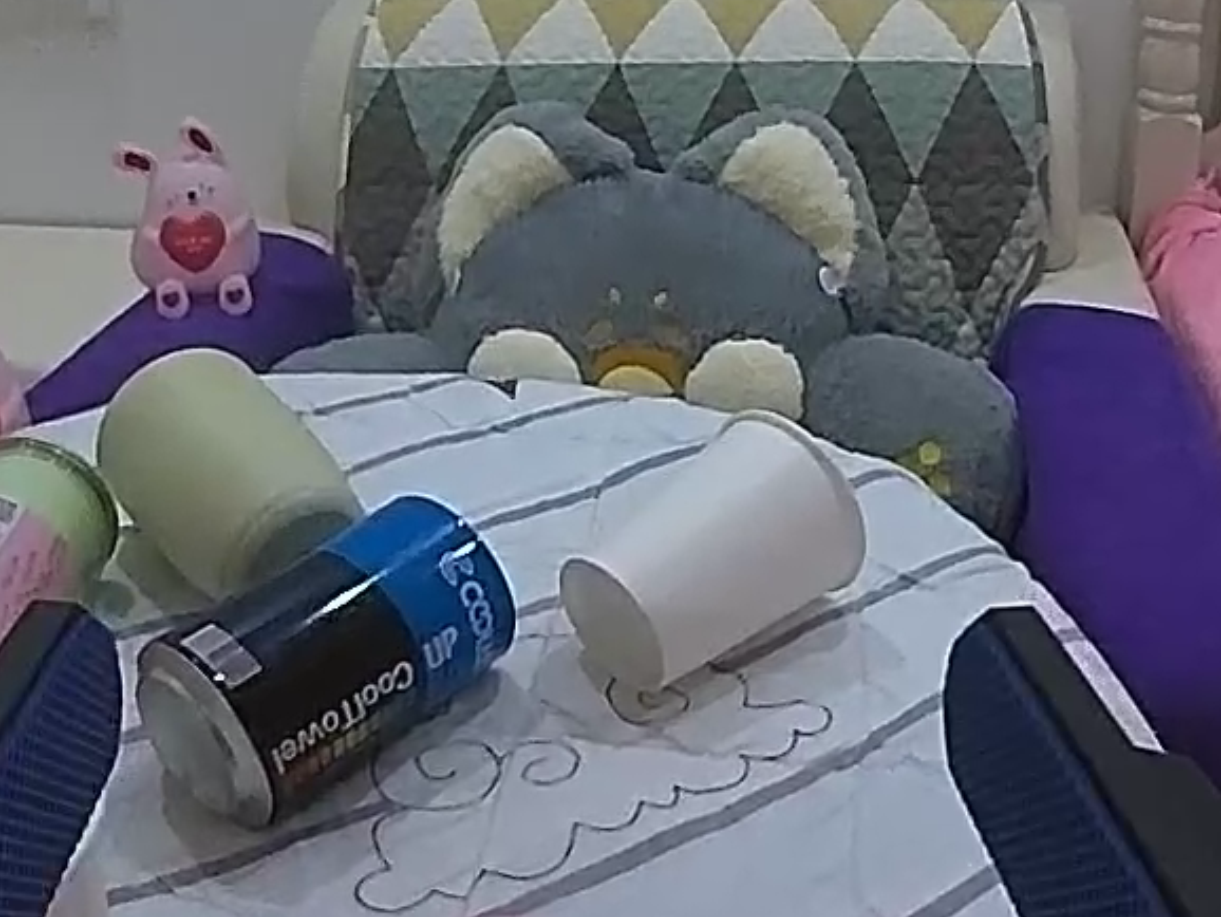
Measured end to end, the white paper cup near <755, 531> is approximately 4.3 in.
Side to side, the width of the white paper cup near <755, 531> is about 2.5 in.
Measured from the camera, the white paper cup near <755, 531> is 16.6 in away.
